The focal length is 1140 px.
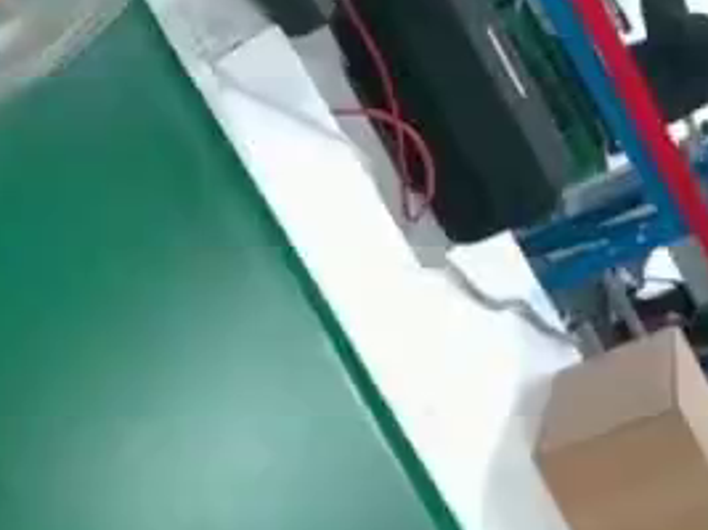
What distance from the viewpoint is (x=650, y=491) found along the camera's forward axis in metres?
0.963

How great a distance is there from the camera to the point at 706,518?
958mm

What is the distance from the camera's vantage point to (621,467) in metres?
0.964

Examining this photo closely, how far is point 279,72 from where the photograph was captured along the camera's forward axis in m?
0.734

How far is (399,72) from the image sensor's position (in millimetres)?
994
